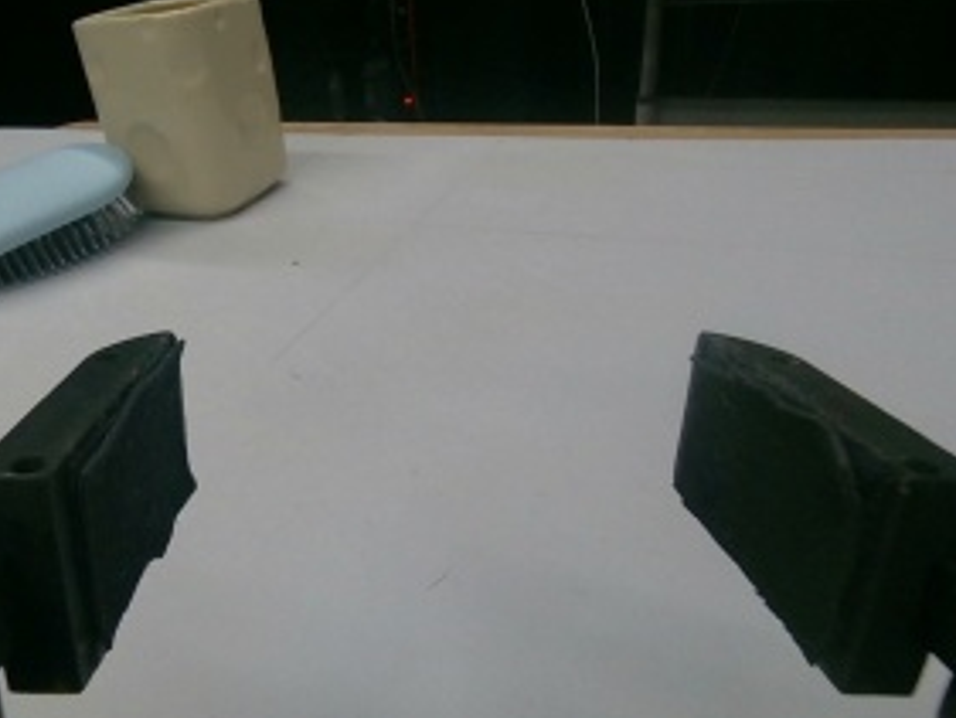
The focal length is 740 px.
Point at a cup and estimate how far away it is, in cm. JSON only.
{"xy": [171, 49], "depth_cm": 36.3}
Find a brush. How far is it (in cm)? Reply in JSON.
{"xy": [45, 212], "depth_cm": 36.1}
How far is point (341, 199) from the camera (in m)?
0.42
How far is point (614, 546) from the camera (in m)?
0.18
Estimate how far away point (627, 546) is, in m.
0.18
